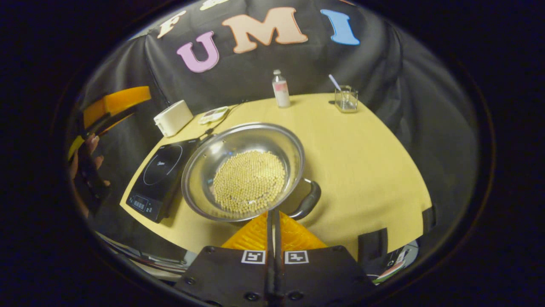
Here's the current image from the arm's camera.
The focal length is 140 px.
lens-to-induction cooktop at (159, 177) distance (m)	0.30
Euclidean distance point (156, 166) to the induction cooktop at (159, 177) (m)	0.08
camera-nearest of the pot at (242, 170) and the toaster at (172, 118)	pot
Euclidean the toaster at (172, 118)–the pot at (242, 170) (m)	0.61
line length point (287, 55) to point (231, 198) (m)	0.71
point (315, 105) depth (from camera) (m)	0.55
measured depth of point (217, 247) (m)	0.07
